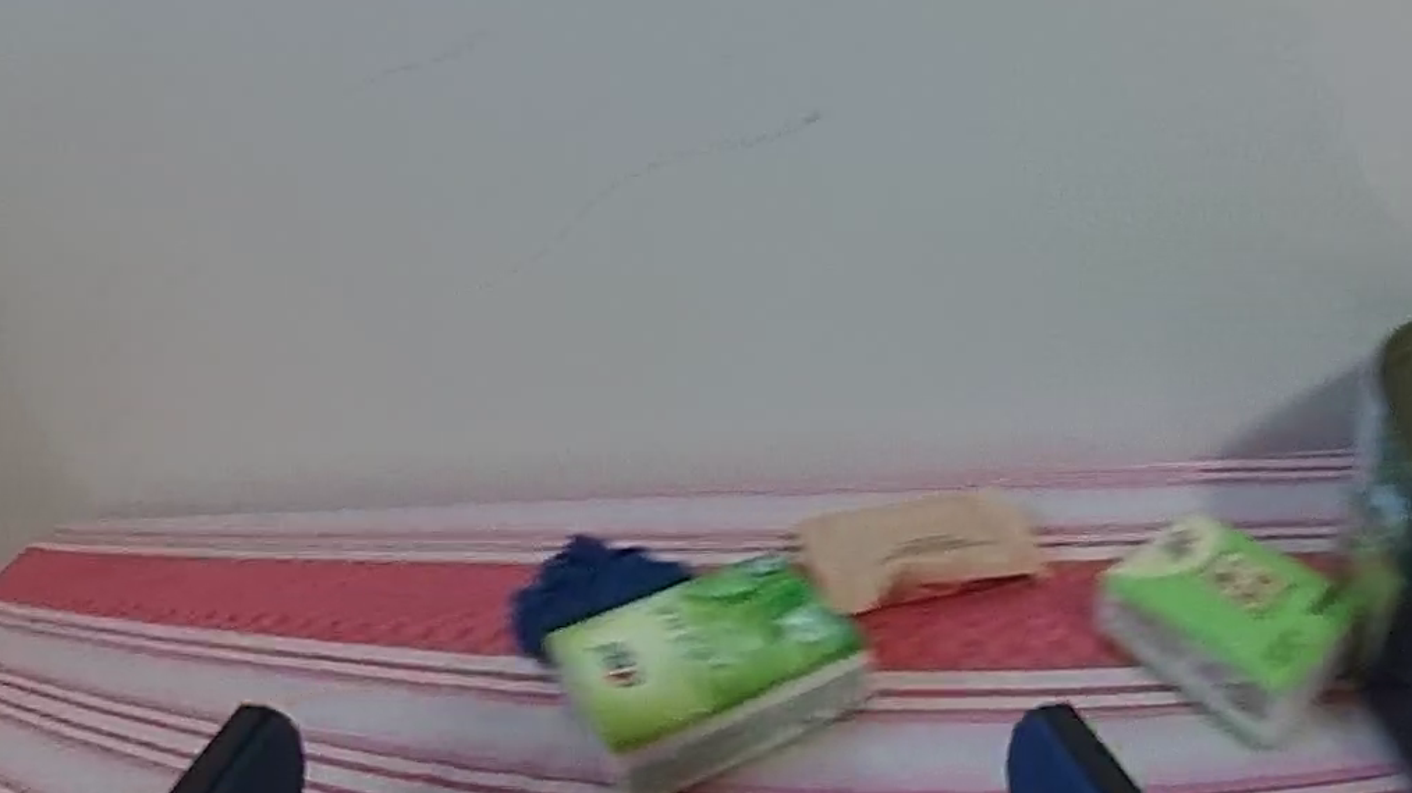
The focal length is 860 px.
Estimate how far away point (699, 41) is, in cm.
27.2
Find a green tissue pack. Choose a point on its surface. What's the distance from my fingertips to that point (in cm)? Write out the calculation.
Where the fingertips would meet: at (661, 694), depth: about 13.1 cm
Green tissue pack: at (695, 676), depth: about 23.6 cm
Forward = object depth - fingertip depth = 23.6 - 13.1 = 10.5 cm
Right of the fingertips: about 0.9 cm
Down from the fingertips: about 2.3 cm
Straight-line distance = sqrt(forward^2 + right^2 + down^2) = sqrt(10.5^2 + 0.9^2 + 2.3^2) = 10.8 cm
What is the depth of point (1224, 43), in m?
0.223
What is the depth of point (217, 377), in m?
0.402
